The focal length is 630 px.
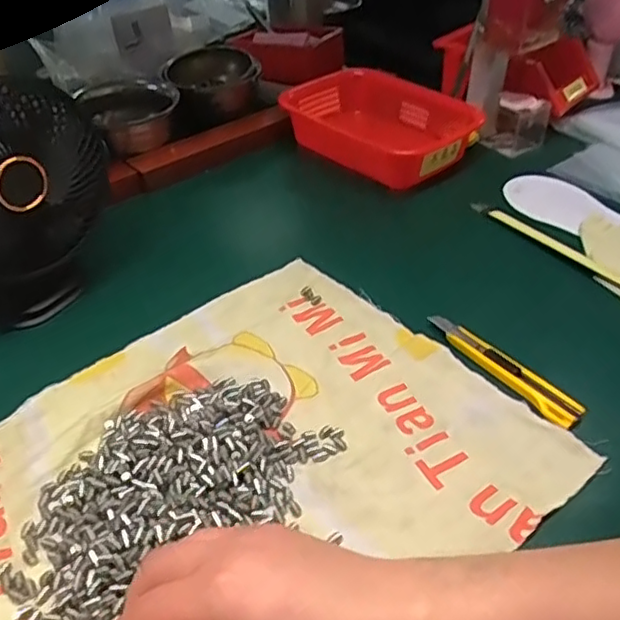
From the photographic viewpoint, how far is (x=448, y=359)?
1.580 ft

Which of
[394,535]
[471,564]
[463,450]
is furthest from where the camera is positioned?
[463,450]

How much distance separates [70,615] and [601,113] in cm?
93.7

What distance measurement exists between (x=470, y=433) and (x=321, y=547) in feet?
0.579

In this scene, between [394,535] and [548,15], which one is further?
[548,15]

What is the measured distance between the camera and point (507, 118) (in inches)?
31.09

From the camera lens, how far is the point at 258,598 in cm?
24.7

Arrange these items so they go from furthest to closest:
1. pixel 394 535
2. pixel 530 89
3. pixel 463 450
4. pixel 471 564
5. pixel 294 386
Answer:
1. pixel 530 89
2. pixel 294 386
3. pixel 463 450
4. pixel 394 535
5. pixel 471 564

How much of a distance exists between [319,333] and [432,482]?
15.9 centimetres

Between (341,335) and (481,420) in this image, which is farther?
(341,335)

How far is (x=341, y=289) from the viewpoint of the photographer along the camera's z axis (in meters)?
0.554

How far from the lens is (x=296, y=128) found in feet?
2.560

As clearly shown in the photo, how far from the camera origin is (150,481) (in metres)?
0.392

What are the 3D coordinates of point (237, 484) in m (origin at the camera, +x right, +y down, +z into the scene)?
(-0.045, 0.107, 0.390)

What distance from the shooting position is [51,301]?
53.9cm

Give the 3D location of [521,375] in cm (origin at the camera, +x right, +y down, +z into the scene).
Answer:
(15.4, 4.8, 45.9)

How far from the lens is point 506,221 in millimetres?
636

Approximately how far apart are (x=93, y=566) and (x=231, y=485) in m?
0.088

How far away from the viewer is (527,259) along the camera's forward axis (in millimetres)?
599

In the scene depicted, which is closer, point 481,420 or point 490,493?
point 490,493

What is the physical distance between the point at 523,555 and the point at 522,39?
580 millimetres

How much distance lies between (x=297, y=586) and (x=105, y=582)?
5.47 inches

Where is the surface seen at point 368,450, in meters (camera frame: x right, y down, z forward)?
(0.039, 0.093, 0.417)
